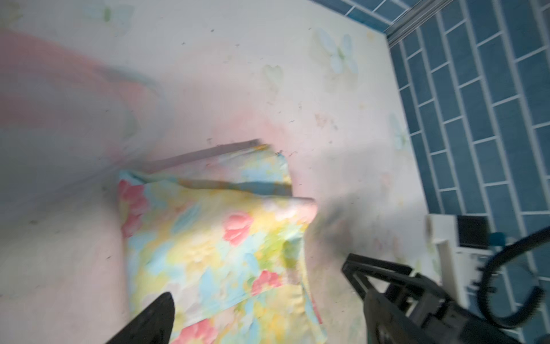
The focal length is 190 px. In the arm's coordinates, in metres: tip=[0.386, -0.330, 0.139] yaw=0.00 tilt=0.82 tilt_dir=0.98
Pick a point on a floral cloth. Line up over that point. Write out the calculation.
Floral cloth: at (214, 238)
Going straight down, the gripper lands at: (212, 265)
Error right in the image ≈ -0.002 m
Error up in the image ≈ 0.023 m
Image right, in the arm's axes = (cos(yaw), sin(yaw)) = (cos(0.00), sin(0.00)) = (1.000, 0.000)
Image up, in the arm's axes = (-sin(yaw), cos(yaw)) = (0.000, 1.000)
Move = error right * image right + error up * image up = -0.002 * (1.000, 0.000) + 0.023 * (0.000, 1.000) = (-0.002, 0.023) m
Target = tip + move = (0.386, -0.330) + (-0.002, 0.023) = (0.384, -0.307) m
Length of the move = sqrt((-0.002)^2 + 0.023^2) = 0.023 m
Lined up already (within 0.02 m)? 0.023 >= 0.02, so no
